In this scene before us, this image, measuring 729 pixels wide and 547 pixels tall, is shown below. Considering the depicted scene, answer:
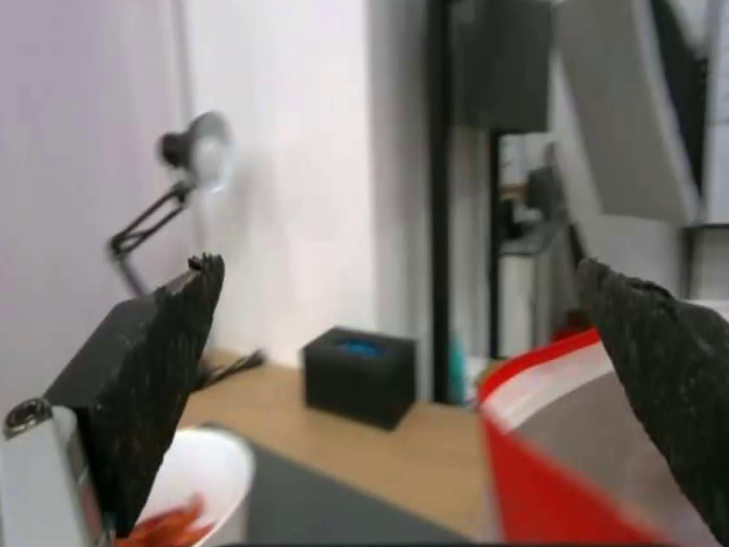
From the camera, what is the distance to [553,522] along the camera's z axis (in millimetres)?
152

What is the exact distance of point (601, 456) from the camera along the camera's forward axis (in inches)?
10.63

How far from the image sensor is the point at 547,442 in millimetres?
244

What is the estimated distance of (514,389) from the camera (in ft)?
0.726

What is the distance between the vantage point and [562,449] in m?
0.253

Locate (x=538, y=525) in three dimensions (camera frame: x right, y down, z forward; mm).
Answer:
(66, 72, 158)

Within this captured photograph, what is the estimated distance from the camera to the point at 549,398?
0.240 meters

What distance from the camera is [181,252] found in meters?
1.092

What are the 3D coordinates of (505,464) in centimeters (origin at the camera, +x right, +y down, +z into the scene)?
(5.9, 6.0, 17.4)

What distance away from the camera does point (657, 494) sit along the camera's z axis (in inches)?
11.16

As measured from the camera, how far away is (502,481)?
0.589 feet
